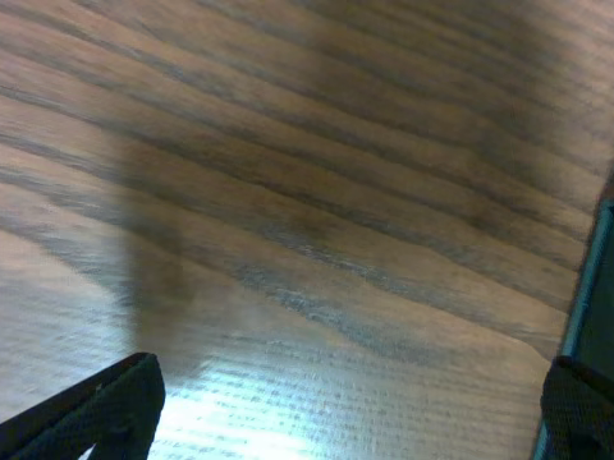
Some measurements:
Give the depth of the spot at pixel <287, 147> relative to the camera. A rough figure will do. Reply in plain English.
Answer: Roughly 120 mm.
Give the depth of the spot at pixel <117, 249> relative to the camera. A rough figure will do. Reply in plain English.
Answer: Roughly 120 mm.
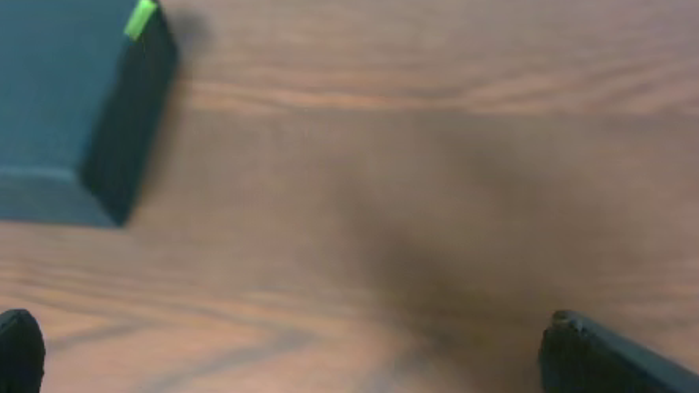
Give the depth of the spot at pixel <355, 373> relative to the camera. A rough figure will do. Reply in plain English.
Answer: Roughly 325 mm.
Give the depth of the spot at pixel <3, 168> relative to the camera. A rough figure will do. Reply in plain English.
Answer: Roughly 303 mm.
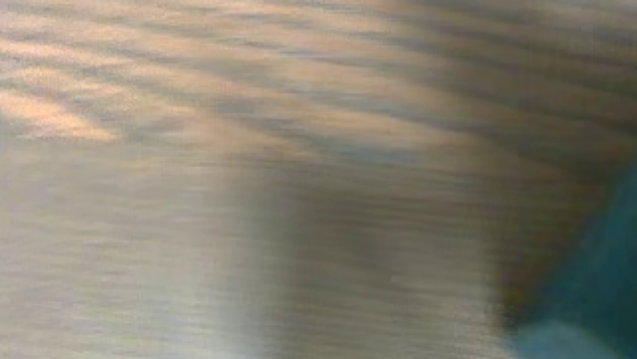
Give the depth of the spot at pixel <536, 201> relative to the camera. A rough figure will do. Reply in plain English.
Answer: Roughly 221 mm.
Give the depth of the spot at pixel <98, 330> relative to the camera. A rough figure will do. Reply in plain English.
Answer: Roughly 222 mm.
